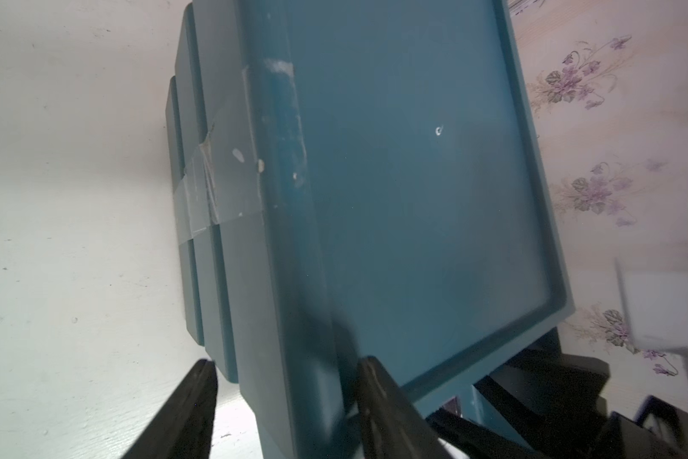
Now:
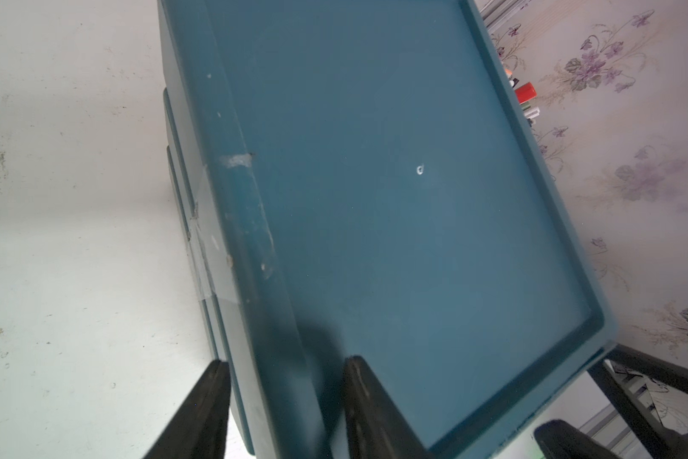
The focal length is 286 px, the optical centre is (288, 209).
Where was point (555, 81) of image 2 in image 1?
[535, 91]
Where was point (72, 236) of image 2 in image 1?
[39, 160]
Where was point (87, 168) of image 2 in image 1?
[61, 89]
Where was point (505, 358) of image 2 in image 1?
[472, 309]
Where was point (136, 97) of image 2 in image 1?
[122, 22]
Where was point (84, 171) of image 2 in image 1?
[57, 92]
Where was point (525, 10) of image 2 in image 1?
[519, 16]
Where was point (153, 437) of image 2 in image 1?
[113, 374]
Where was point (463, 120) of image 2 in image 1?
[464, 84]
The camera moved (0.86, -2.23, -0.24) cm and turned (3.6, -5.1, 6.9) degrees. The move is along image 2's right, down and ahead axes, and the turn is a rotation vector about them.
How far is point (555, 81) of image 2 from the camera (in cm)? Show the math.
Match in image 1: (535, 91)
Lens distortion: small, but non-square pixels can throw off triangulation
Estimated depth ≈ 60.2 cm
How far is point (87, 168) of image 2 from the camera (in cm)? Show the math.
Match in image 1: (61, 89)
Lens distortion: small, but non-square pixels can throw off triangulation
Estimated depth ≈ 28.2 cm
